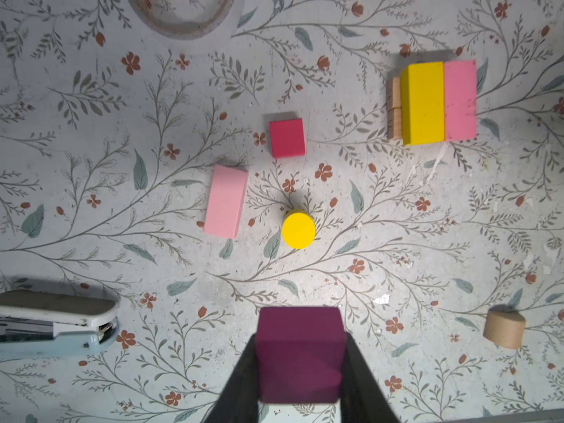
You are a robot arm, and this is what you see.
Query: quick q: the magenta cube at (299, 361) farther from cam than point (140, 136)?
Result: No
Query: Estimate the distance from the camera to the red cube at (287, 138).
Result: ~213 millimetres
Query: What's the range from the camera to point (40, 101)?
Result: ~233 millimetres
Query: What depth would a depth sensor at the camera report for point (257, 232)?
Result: ~239 millimetres
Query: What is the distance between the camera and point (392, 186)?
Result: ~229 millimetres
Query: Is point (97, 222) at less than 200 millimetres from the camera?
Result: No
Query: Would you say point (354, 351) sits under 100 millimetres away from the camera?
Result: Yes
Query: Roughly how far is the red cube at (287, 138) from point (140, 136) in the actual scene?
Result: ~138 millimetres
